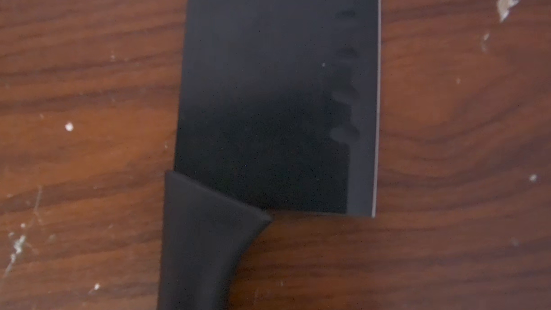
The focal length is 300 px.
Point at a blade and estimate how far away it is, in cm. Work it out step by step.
Position in the image: (277, 137)
Edge pixels: (183, 60), (378, 67)
Size in the image = √((378 − 183)² + (67 − 60)²) = 195 px
Actual size ≈ 6.9 cm
Distance = focal length × actual size ÷ size in the image = 300 × 6.9 ÷ 195 = 10.6 cm
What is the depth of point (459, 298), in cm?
9.7
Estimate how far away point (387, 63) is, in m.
0.105
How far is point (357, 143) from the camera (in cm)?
10.3
